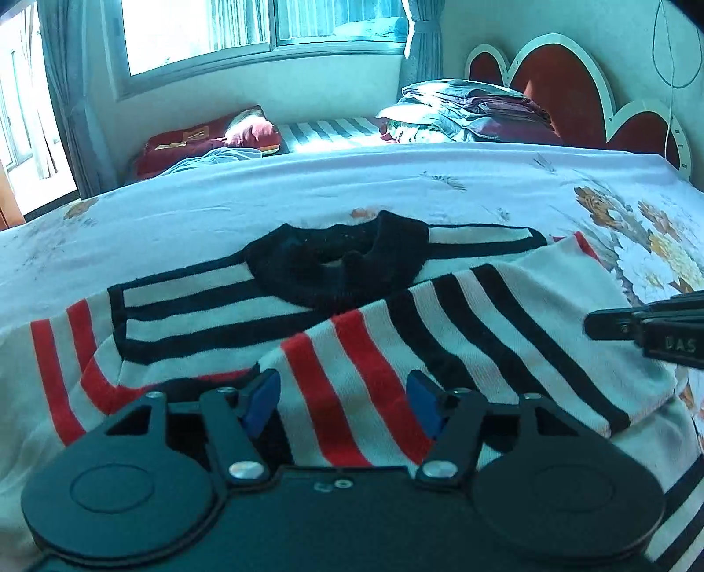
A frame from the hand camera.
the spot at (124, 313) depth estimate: 0.2 meters.
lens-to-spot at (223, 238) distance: 0.3 meters.
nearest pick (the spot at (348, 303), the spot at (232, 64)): The spot at (348, 303).
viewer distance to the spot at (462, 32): 1.3 meters.
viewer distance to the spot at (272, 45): 1.3 meters.
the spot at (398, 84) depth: 1.6 meters.
